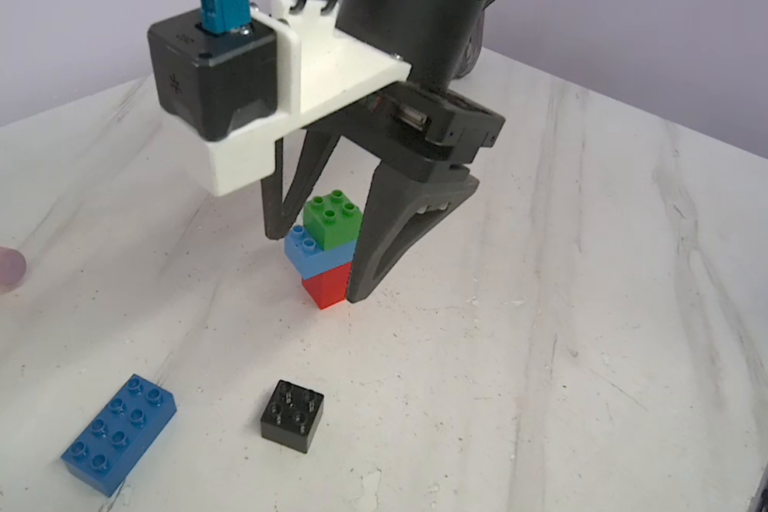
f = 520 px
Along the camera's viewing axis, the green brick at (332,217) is 371 millimeters out.
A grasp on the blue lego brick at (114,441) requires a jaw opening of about 35 millimeters.
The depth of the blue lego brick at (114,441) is 313 millimeters.
